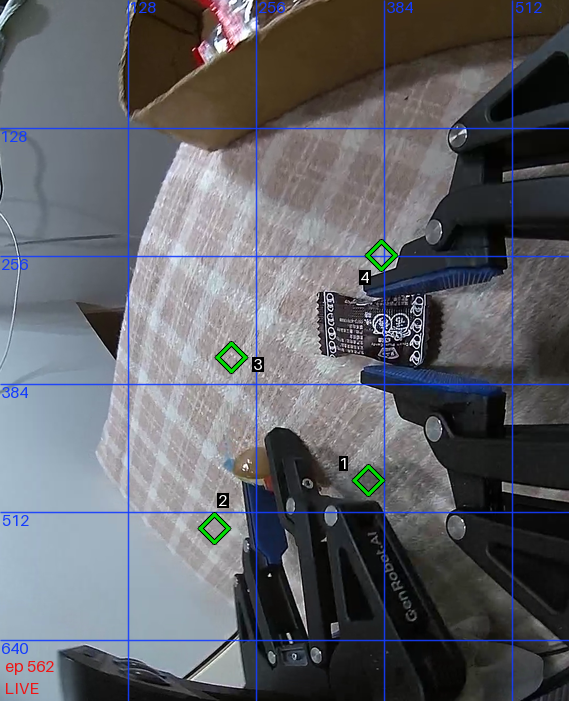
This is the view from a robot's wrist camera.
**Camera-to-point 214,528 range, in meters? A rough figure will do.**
Approximately 0.21 m.

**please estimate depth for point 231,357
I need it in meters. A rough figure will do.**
Approximately 0.17 m.

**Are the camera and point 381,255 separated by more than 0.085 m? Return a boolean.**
True

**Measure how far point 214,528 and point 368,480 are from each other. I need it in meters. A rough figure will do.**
Approximately 0.13 m.

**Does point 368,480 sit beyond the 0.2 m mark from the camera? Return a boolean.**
False

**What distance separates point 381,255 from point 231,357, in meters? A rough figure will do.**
Approximately 0.09 m.

